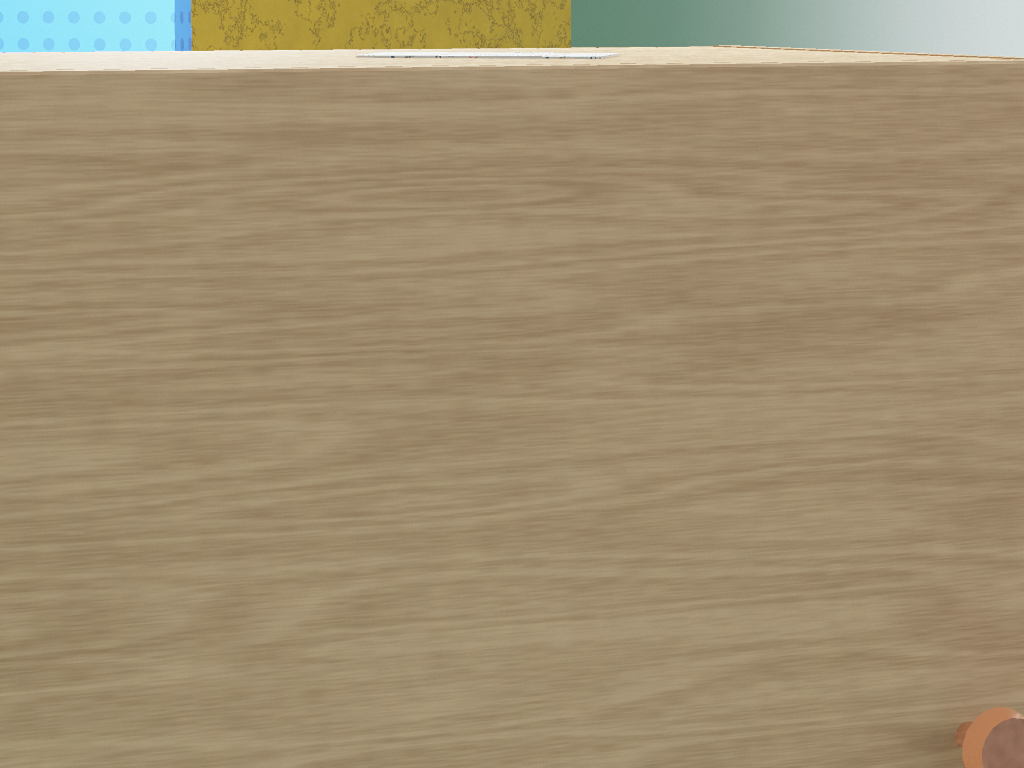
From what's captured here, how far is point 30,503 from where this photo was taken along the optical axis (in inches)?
38.97

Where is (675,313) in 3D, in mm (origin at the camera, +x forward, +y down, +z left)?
(1072, -23, -53)

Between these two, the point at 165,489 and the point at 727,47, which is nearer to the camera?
the point at 165,489

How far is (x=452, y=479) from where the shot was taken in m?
1.046

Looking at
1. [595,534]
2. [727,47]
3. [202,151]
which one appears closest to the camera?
[202,151]

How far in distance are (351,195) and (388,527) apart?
10.5 centimetres

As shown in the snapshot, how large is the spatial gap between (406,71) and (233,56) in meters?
0.155

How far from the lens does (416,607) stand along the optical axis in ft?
3.431

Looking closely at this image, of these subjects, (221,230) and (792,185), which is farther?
(792,185)

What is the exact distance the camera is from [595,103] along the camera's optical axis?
1052 millimetres

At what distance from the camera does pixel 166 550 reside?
1009 millimetres

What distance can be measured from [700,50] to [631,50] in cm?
2.7

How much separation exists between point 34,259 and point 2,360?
31 millimetres

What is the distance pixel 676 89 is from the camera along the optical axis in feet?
3.487

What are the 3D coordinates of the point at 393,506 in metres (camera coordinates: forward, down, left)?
(1.039, 0.039, 0.037)

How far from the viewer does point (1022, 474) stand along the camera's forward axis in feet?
3.720

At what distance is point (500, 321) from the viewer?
1.047 m

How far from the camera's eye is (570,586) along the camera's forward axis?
1.067m

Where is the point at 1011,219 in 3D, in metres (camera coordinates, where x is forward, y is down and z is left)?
(1.120, -0.056, -0.169)

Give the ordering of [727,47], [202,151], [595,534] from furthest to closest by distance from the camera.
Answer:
[727,47] → [595,534] → [202,151]

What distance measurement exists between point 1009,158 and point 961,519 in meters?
0.124

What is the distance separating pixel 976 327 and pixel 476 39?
548.3 centimetres

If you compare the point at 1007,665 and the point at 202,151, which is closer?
the point at 202,151
